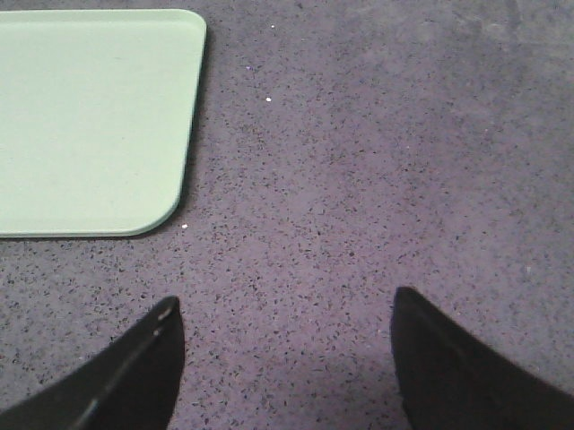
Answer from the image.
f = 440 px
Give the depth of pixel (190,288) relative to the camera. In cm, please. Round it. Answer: 28
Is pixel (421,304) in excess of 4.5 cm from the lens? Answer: yes
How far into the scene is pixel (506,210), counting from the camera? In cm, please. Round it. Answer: 32
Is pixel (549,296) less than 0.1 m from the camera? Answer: no
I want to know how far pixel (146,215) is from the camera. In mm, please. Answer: 310
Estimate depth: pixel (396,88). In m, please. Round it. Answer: 0.39
